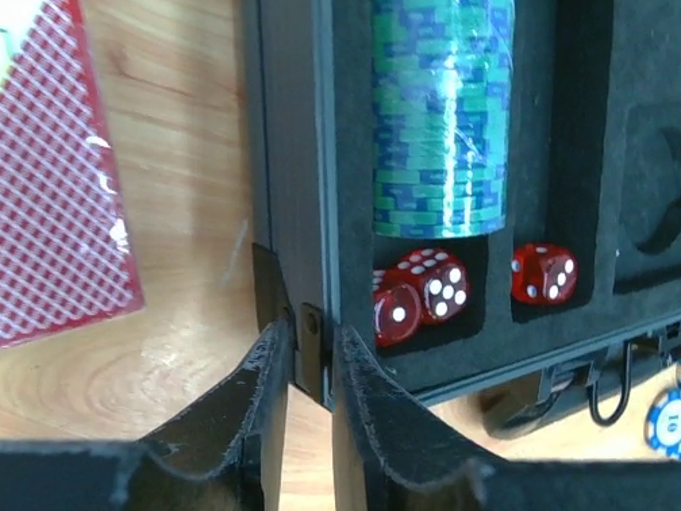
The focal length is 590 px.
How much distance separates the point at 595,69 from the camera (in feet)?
0.638

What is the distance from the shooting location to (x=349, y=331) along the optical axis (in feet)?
0.443

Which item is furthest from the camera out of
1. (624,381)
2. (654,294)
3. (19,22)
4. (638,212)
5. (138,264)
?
(624,381)

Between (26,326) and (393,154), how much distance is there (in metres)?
0.100

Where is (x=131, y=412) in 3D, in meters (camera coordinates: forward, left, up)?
(0.177, 0.065, -0.049)

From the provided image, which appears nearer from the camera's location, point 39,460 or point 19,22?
point 39,460

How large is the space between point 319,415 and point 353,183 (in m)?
0.104

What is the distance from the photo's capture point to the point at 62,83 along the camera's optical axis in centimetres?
13.4

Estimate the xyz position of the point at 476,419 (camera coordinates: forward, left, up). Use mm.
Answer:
(262, -60, -73)

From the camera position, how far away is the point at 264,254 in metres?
0.179

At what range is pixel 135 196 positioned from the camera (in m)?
0.168

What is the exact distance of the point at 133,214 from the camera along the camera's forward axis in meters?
0.168

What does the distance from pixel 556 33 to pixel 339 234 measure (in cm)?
11.5

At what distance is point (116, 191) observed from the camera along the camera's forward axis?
0.145 m

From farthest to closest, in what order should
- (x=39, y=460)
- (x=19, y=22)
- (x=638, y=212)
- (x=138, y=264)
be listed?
(x=638, y=212) > (x=138, y=264) > (x=19, y=22) > (x=39, y=460)

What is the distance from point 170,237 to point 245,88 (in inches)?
2.02

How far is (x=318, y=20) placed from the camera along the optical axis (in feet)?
0.445

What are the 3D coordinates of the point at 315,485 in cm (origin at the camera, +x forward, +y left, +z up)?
(22.1, 1.0, -8.8)

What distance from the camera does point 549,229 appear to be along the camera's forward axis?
21.5 cm

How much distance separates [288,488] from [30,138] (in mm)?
150

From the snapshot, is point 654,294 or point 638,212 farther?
point 638,212

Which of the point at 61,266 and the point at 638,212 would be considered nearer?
the point at 61,266
